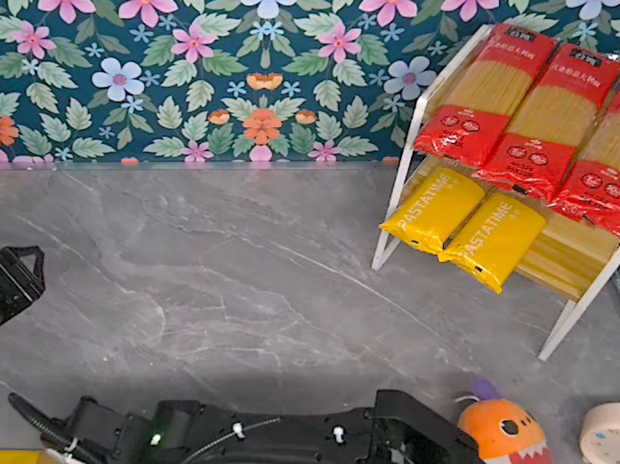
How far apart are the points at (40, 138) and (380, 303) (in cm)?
68.8
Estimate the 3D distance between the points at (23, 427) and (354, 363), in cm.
52.0
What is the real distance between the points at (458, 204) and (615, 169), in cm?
23.8
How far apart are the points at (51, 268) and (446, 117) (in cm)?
67.1
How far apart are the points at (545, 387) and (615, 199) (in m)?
0.368
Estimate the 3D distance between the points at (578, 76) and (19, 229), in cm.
90.3
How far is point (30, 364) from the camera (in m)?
0.970
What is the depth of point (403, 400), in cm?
54.2
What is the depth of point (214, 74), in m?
1.117
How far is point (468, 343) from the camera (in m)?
1.002
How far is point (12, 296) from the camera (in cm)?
70.1
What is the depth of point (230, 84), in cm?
113.4
